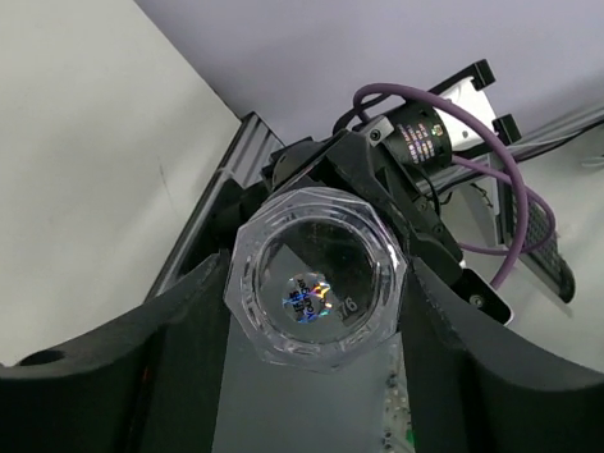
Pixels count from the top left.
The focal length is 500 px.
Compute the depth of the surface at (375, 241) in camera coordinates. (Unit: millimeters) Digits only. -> 145
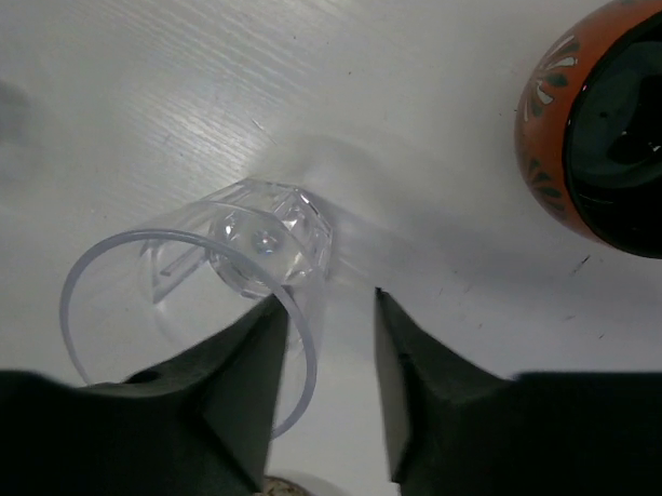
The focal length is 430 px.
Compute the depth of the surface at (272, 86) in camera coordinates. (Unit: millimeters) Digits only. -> 182
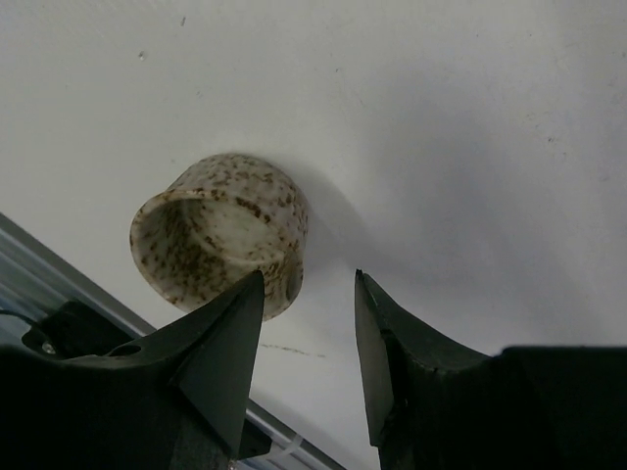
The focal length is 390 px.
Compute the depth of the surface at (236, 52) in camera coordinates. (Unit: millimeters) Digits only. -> 142
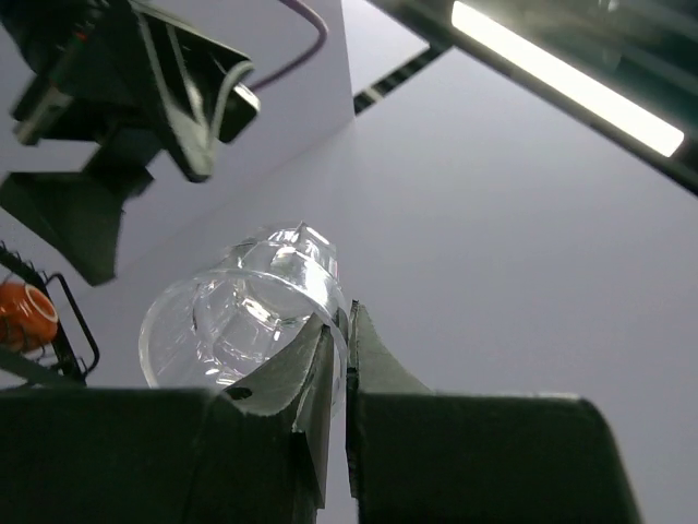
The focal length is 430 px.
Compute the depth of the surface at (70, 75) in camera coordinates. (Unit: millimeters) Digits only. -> 210
